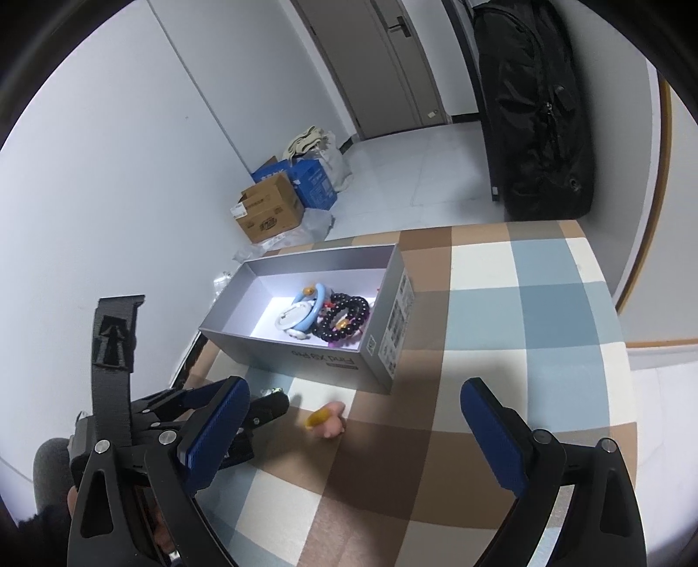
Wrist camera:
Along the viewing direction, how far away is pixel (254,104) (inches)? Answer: 45.5
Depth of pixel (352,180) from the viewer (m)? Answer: 1.565
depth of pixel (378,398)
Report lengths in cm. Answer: 18.8
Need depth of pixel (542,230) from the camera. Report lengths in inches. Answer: 8.8
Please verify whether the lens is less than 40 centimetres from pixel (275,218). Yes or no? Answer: No
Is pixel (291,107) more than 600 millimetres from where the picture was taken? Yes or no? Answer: Yes
